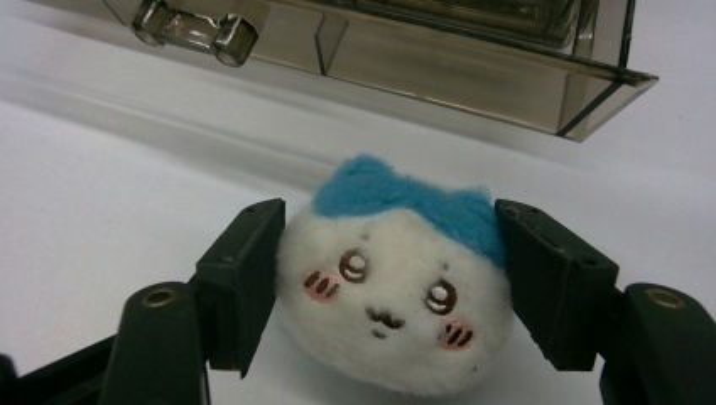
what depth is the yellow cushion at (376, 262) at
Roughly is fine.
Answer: Can't see any yellow cushion.
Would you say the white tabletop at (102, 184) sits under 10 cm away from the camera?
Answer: No.
